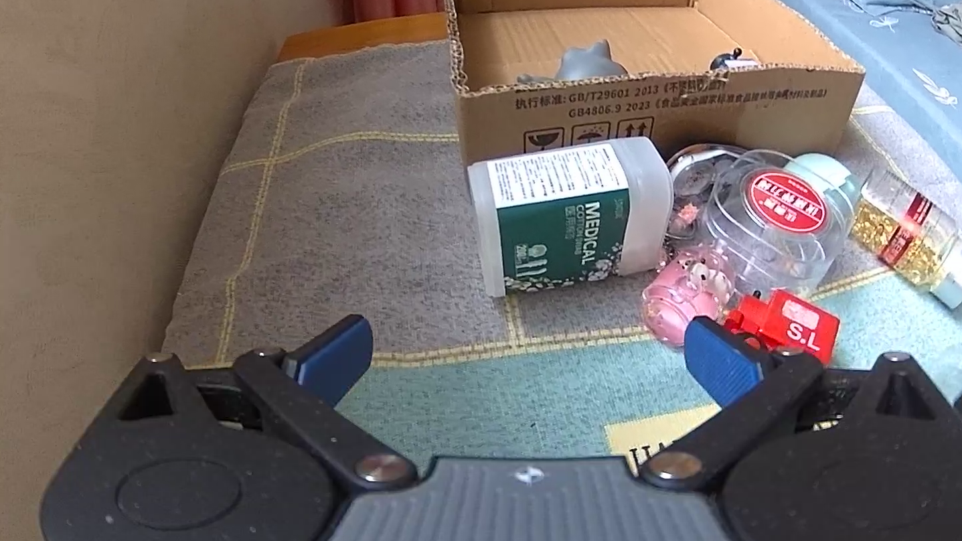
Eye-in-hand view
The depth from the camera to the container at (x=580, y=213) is 7.8 in.
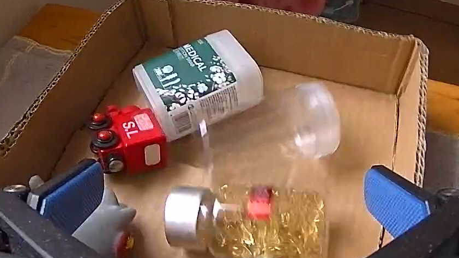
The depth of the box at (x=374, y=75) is 12.7 in.
